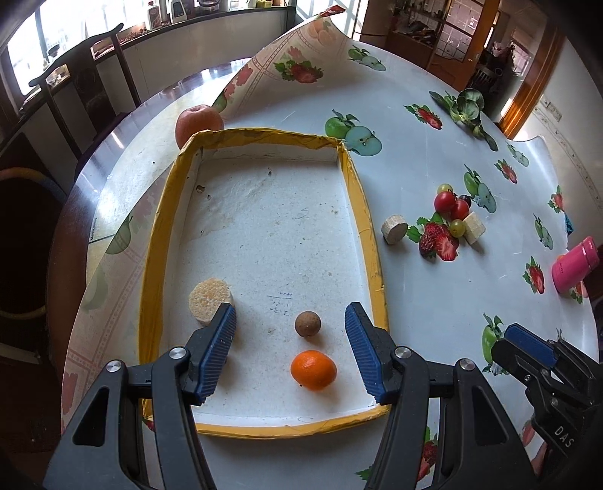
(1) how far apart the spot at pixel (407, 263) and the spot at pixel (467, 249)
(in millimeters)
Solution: The distance is about 117 millimeters.
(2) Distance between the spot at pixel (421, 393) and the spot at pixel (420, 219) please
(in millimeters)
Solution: approx 262 millimeters
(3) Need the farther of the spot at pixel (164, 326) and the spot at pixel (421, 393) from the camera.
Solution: The more distant is the spot at pixel (164, 326).
